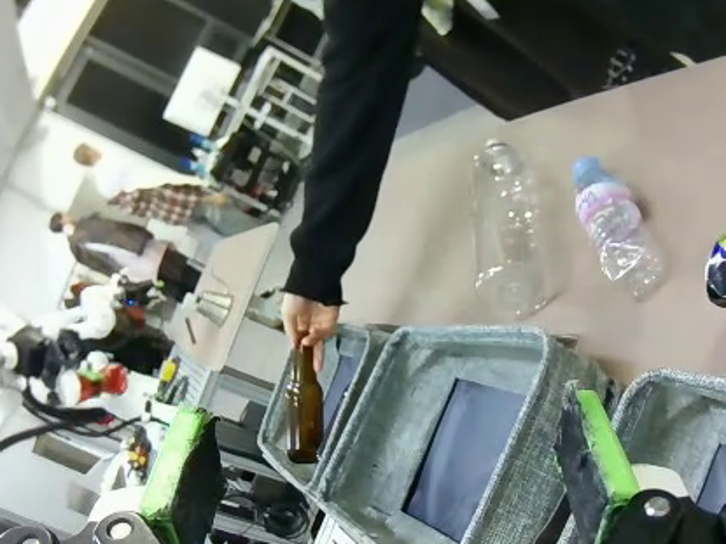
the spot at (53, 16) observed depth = 4.8 m.
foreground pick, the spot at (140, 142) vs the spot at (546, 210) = The spot at (546, 210).
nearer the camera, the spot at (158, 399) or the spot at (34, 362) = The spot at (34, 362).
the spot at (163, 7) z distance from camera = 5.4 m.
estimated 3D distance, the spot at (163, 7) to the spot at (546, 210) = 5.6 m.
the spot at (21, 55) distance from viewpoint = 4.2 m.
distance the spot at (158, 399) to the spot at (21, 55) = 3.3 m.
